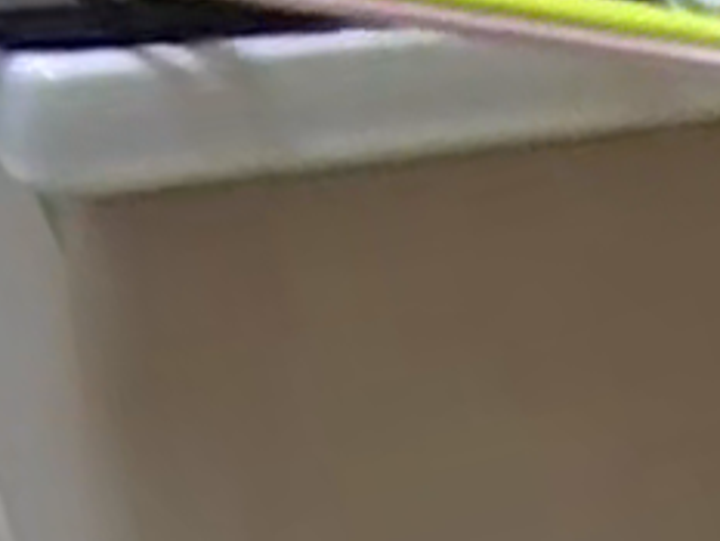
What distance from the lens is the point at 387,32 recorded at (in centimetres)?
46.7

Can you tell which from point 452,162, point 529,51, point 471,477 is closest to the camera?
point 529,51

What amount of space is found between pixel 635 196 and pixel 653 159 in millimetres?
20

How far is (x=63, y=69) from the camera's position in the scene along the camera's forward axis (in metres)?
0.478

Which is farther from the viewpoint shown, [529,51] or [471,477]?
[471,477]

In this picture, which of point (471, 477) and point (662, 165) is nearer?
point (662, 165)

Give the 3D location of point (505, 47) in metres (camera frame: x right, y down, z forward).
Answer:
(0.030, -0.047, 0.465)

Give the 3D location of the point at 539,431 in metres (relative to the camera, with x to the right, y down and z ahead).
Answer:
(0.054, 0.049, 0.670)

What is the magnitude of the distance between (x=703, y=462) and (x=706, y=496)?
0.067 feet

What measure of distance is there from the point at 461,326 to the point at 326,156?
0.122 m

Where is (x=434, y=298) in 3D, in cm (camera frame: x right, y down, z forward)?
(2.0, 0.8, 60.2)

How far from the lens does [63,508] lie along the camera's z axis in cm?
83.5

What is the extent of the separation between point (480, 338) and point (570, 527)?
123 millimetres

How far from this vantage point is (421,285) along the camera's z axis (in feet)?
1.959

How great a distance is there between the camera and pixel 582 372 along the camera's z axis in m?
0.637

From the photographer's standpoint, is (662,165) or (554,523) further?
(554,523)

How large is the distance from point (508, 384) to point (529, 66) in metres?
0.188

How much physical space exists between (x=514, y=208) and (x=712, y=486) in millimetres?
189

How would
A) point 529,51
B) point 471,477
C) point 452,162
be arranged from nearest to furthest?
point 529,51
point 452,162
point 471,477

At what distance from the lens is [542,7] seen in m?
0.430

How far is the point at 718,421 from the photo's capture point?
2.175 ft

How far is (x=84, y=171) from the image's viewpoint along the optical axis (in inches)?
19.00

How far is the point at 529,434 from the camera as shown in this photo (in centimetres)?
67.0
